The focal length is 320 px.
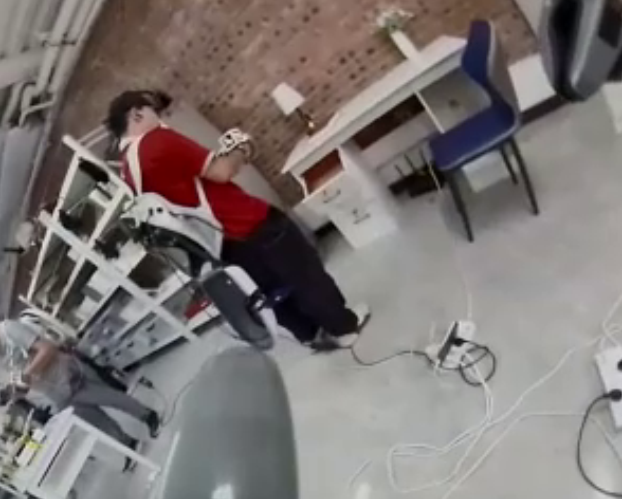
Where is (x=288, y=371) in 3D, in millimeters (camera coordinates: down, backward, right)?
(670, -1713, -102)

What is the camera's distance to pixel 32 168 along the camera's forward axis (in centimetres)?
252.7

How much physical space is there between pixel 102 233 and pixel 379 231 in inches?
86.72

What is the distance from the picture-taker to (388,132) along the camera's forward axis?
7.409 feet

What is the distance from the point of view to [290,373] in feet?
5.543

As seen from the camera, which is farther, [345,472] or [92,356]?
[92,356]

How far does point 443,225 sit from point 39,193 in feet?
12.207

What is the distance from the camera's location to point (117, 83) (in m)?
2.187

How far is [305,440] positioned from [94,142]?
2383 mm

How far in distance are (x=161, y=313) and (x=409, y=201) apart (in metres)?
2.315

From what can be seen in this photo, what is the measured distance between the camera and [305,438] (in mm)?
1251

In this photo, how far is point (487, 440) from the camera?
2.843 feet

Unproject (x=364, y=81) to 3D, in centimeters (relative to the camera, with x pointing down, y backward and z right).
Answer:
(-107.8, -213.7, 37.8)

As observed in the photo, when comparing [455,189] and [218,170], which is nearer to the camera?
[218,170]

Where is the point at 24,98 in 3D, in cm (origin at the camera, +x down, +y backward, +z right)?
(-136.6, -184.4, -201.5)

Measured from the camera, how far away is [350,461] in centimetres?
104.7

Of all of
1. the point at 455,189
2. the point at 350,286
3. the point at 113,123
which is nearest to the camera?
the point at 113,123

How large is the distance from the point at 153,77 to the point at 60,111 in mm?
1005

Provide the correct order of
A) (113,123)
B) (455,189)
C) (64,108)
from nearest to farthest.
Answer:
(113,123) < (455,189) < (64,108)

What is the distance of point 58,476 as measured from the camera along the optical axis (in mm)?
1165

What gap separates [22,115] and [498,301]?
3252mm

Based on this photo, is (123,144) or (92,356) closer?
(123,144)

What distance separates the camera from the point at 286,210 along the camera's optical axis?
105.87 inches
